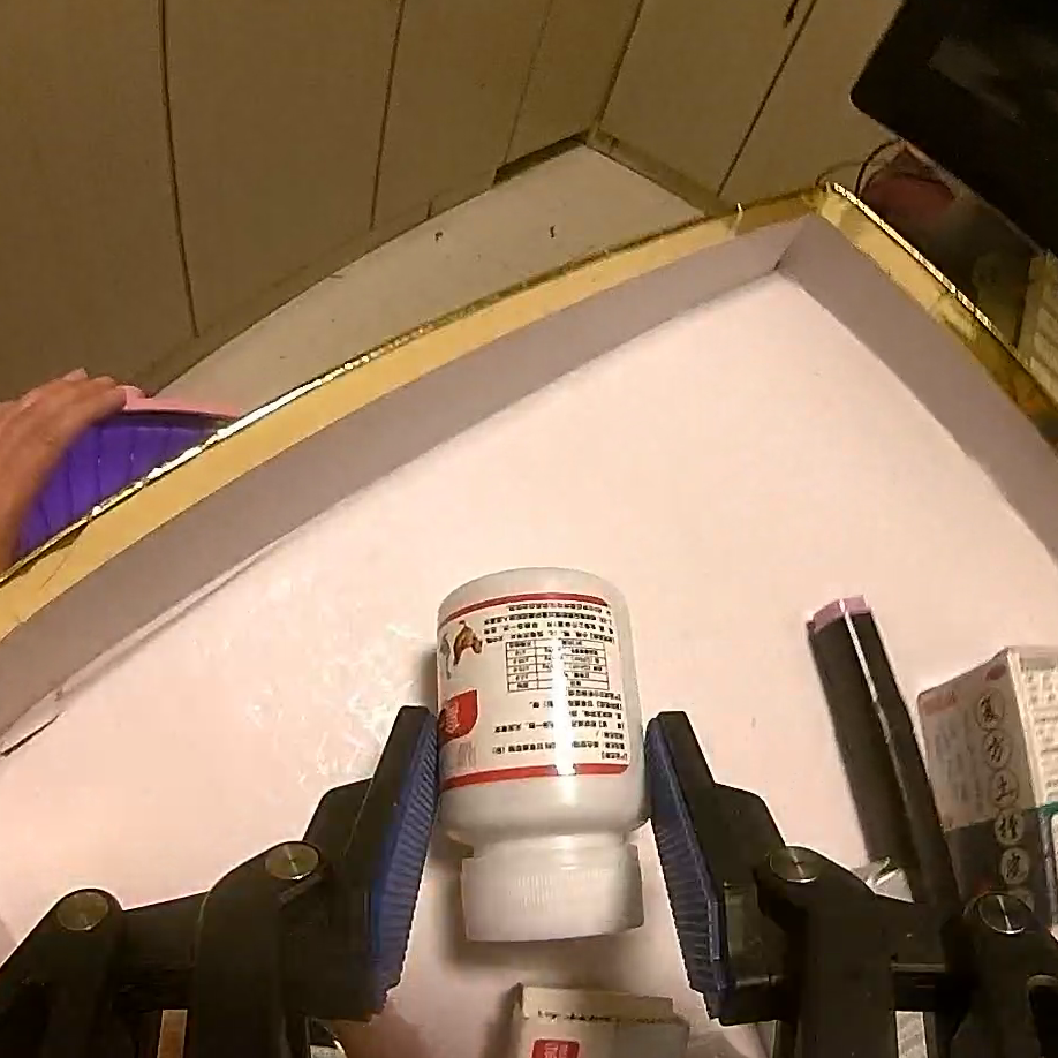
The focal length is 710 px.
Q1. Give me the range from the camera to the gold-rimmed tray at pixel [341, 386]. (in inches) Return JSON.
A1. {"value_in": 5}

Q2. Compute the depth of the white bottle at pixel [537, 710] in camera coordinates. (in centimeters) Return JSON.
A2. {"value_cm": 11}

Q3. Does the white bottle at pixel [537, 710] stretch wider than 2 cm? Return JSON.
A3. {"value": true}

